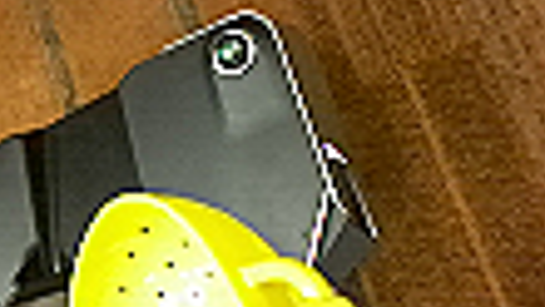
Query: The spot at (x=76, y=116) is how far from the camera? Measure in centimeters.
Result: Approximately 64.6 cm.
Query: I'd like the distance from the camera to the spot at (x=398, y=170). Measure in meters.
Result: About 0.738 m.
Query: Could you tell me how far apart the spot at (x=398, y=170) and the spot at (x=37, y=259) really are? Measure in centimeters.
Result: It comes to 56.4 cm.
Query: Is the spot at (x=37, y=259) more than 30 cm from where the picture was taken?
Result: yes
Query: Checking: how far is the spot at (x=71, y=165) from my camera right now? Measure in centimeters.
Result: About 62.8 cm.
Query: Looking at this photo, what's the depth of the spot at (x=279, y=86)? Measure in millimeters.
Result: 509 mm from the camera.
